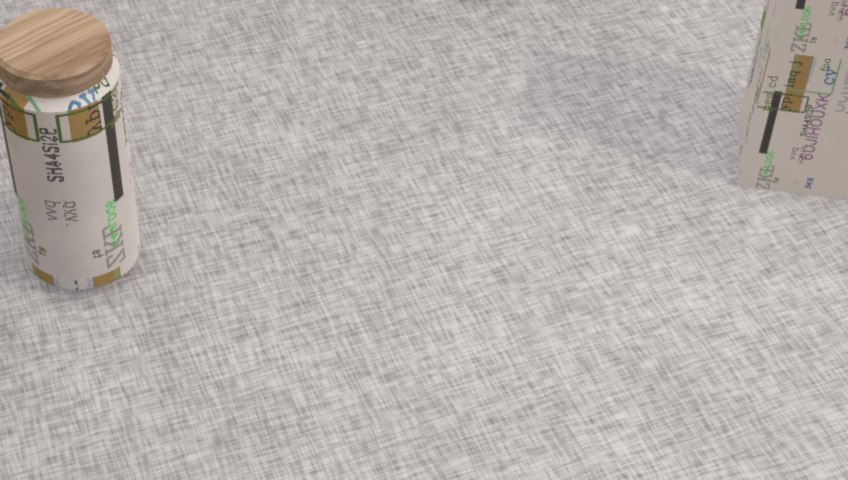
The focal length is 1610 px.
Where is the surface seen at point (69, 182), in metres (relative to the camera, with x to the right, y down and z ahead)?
(-0.180, -0.029, 0.819)

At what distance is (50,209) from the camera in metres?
0.833

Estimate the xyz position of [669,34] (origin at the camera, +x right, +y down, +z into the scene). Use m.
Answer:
(0.163, -0.136, 1.068)

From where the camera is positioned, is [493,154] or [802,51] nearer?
[802,51]

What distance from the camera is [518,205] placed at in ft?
3.100

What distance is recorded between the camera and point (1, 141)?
96.6 centimetres

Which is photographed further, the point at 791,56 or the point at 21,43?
the point at 791,56

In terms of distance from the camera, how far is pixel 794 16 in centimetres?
87.4

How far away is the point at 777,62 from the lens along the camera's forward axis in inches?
35.32

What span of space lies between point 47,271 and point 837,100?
449 millimetres

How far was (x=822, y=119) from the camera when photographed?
920 millimetres

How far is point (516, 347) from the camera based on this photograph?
86.6 centimetres

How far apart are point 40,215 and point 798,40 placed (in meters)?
0.420

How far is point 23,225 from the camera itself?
2.818 feet

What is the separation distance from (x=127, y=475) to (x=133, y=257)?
5.55 inches

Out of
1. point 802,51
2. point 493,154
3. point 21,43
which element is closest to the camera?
point 21,43

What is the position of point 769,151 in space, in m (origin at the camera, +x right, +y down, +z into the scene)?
(0.202, -0.052, 0.942)

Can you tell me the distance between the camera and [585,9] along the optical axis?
1084 mm

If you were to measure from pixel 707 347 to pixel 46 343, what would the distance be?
354 millimetres

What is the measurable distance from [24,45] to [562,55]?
1.266ft

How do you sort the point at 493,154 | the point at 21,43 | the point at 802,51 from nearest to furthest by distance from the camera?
the point at 21,43 → the point at 802,51 → the point at 493,154

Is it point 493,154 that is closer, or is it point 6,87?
point 6,87

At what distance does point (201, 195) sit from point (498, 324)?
0.195 meters
